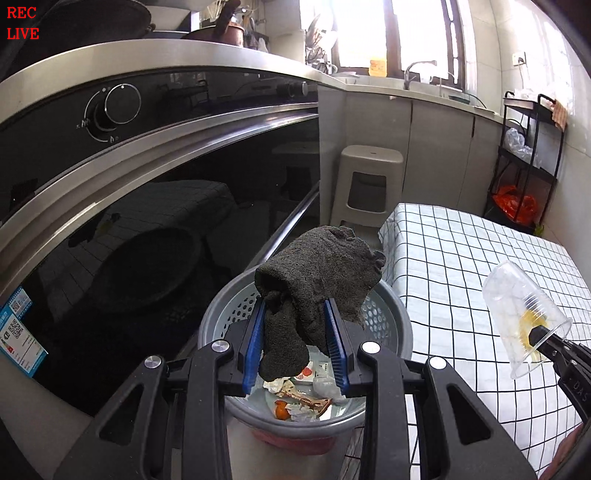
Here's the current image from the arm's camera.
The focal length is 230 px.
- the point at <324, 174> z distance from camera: 850 mm
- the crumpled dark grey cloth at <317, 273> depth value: 123 mm
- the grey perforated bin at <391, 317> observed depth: 274 mm
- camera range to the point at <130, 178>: 187 mm
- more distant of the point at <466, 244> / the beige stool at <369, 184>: The beige stool at <369, 184>
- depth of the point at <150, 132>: 192 mm
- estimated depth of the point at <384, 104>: 932 mm
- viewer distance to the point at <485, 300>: 276 mm
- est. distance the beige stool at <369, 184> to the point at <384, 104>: 492 mm
